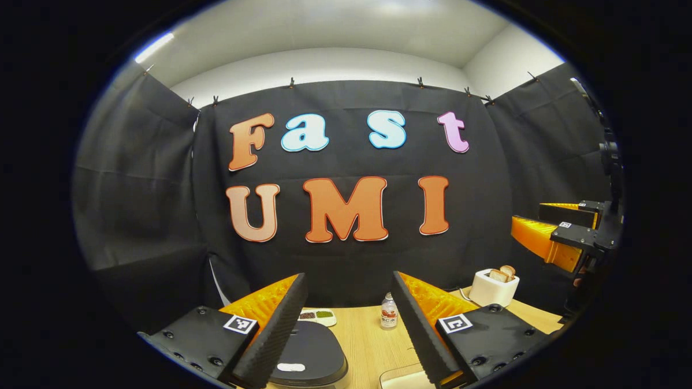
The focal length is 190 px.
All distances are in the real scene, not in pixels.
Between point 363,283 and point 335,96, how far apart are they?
104.1 centimetres

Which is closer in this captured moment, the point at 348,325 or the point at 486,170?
the point at 348,325

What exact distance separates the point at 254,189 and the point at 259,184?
1.51 inches

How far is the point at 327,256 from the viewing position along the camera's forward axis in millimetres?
752

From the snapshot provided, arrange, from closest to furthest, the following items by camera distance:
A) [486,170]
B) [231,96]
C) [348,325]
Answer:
[348,325] → [486,170] → [231,96]

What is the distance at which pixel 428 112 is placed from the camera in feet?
2.614

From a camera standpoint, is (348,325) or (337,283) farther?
(337,283)

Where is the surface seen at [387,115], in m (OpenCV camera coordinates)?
(0.198, -0.431, 0.801)

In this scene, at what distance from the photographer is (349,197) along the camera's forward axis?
76.3 centimetres

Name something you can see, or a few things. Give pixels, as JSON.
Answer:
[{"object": "rice cooker", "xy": [309, 354]}]

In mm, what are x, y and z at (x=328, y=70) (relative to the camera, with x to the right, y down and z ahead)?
(-113, -923, 952)

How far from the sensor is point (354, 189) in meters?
0.760

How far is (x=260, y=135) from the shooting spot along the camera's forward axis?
82.6cm

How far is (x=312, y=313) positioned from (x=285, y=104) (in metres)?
1.167

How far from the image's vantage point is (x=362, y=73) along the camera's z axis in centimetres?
96.6

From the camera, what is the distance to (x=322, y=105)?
83.1cm

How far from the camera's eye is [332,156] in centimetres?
78.8

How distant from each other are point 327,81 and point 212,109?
2.604ft
